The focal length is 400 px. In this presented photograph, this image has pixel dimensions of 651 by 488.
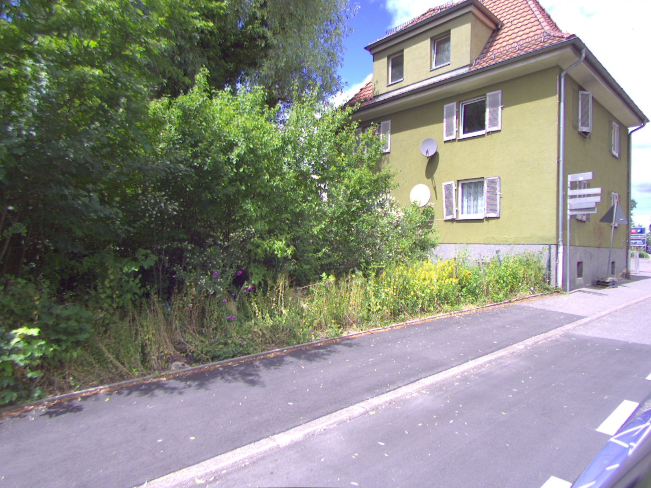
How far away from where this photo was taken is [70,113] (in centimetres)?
349

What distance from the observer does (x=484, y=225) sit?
1386cm

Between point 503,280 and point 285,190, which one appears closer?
point 285,190

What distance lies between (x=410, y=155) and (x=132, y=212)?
40.9 feet

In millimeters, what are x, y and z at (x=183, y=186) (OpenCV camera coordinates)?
(-2329, -909, 6460)

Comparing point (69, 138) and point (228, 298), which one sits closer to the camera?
point (69, 138)

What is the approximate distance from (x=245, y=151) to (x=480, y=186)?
1056 centimetres

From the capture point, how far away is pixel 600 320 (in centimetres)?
841

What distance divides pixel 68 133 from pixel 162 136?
72.1 inches

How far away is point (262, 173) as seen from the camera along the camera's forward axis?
608 centimetres

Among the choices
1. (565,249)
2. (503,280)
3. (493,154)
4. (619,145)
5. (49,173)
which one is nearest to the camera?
(49,173)

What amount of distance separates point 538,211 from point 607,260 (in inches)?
219

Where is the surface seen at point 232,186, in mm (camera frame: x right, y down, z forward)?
(-1419, -850, 6063)

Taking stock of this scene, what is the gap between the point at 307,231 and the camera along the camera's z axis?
795 centimetres

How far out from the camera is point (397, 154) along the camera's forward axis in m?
16.5

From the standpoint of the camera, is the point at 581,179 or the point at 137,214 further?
the point at 581,179

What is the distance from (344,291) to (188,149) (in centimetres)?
331

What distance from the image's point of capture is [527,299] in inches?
413

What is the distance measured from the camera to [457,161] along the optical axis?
47.9 feet

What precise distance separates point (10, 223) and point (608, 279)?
1687 cm

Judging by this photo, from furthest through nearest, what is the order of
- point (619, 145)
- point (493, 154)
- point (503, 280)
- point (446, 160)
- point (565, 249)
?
1. point (619, 145)
2. point (446, 160)
3. point (493, 154)
4. point (565, 249)
5. point (503, 280)

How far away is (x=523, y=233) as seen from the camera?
13.0m

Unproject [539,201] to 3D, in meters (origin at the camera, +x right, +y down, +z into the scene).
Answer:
(6.44, -1.26, 12.69)
